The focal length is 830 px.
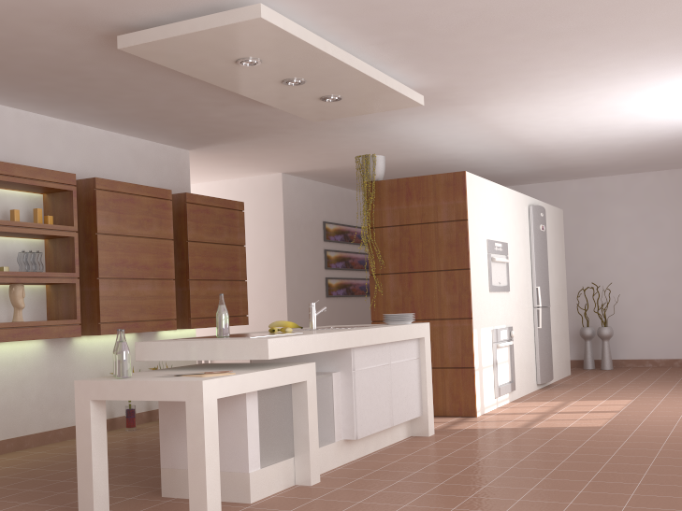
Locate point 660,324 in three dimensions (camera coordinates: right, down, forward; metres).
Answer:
(4.06, 0.88, 10.41)

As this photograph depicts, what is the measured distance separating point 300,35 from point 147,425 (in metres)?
3.96

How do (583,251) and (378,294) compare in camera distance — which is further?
(583,251)

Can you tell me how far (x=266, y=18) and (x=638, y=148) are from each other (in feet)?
19.3

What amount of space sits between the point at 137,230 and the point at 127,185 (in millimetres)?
366

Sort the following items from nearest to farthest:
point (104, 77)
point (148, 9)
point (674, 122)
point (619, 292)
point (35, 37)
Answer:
point (148, 9) → point (35, 37) → point (104, 77) → point (674, 122) → point (619, 292)

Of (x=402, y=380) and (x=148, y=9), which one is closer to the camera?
(x=148, y=9)

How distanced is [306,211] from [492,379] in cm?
376

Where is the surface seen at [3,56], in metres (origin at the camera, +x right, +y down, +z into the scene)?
(-1.99, -1.17, 4.99)

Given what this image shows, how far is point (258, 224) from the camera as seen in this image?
9666mm

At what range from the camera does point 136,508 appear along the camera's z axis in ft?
13.2

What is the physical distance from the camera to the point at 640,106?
689 centimetres

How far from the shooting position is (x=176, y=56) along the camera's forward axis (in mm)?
4650

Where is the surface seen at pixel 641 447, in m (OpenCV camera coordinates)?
(1.84, 1.18, 5.00)

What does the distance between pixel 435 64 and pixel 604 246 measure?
241 inches

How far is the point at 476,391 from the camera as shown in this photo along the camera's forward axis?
6.66m

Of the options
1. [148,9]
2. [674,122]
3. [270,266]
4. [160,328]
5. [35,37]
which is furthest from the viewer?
[270,266]

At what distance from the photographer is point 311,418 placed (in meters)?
4.38

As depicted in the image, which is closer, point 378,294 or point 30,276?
point 30,276

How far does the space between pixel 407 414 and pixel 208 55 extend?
2.63 meters

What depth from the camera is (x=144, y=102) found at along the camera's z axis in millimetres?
6166

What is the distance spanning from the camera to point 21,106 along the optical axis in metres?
6.18

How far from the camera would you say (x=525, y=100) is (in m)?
6.52
